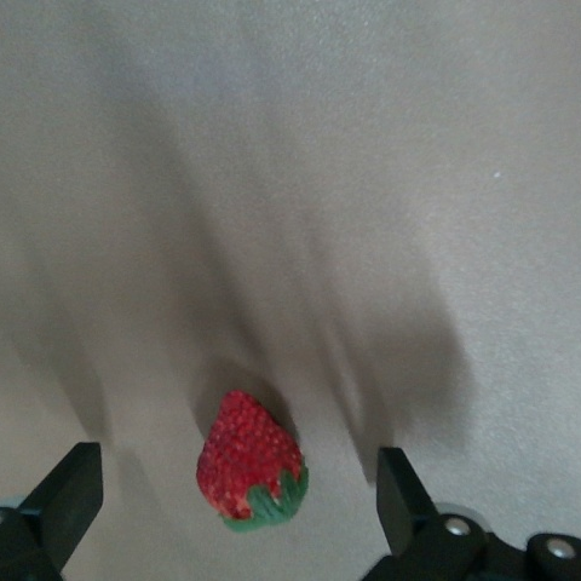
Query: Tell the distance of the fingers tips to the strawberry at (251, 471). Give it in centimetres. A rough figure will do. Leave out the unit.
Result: 3
